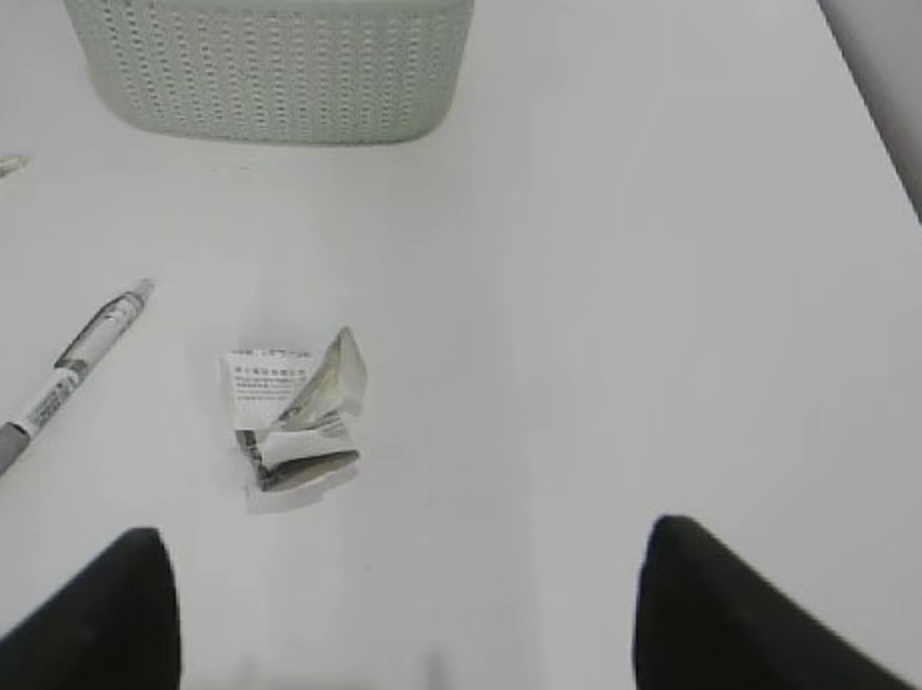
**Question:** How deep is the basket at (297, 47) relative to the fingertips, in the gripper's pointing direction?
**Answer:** 39.7 cm

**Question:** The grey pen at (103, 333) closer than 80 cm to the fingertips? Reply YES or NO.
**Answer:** YES

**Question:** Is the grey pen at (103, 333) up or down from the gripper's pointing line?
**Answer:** down

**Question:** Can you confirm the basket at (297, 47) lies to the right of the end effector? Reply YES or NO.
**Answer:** NO

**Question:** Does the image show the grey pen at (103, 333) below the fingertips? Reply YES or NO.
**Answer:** NO

